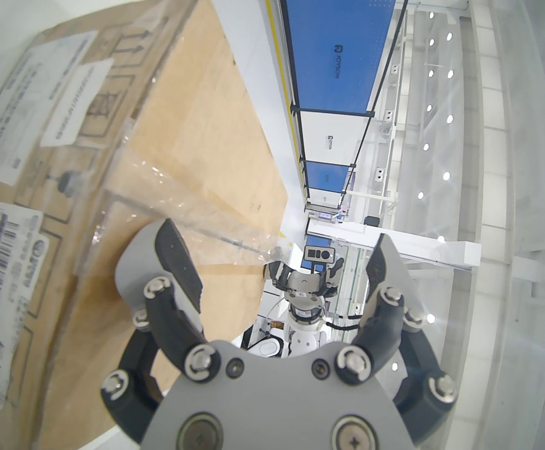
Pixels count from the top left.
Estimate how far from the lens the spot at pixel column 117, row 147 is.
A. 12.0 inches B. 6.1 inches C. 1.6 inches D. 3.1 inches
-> D.
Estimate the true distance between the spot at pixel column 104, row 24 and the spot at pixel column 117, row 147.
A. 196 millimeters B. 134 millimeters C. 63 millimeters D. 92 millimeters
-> D.
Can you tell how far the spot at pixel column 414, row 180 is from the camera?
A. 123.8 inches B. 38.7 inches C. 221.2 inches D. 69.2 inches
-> C.
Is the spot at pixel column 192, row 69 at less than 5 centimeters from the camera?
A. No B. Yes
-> A.
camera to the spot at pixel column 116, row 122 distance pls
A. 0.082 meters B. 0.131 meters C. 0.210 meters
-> A.
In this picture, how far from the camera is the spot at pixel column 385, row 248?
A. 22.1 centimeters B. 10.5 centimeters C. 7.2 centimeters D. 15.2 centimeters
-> B.
